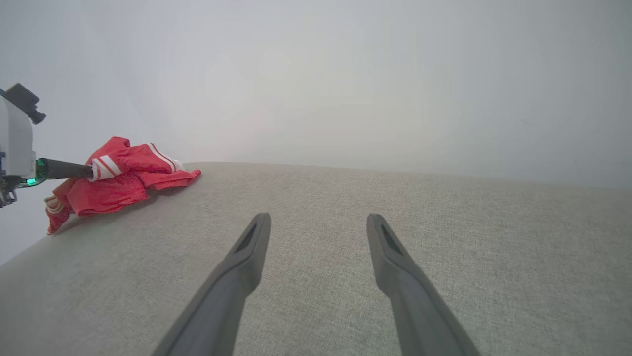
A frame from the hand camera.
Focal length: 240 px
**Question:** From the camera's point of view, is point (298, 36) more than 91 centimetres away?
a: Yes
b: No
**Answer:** b

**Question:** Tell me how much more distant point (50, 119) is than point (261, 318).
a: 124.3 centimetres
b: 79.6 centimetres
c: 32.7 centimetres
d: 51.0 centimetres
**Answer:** d

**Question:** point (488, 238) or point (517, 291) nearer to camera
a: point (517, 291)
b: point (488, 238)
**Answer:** a

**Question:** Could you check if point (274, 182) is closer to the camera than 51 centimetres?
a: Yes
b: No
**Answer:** a

